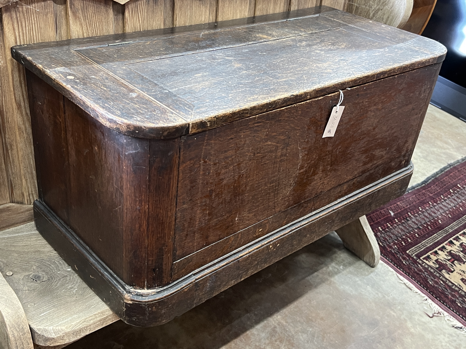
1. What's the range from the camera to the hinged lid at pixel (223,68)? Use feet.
5.2 feet
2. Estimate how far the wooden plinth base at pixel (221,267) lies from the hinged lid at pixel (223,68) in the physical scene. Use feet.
1.4 feet
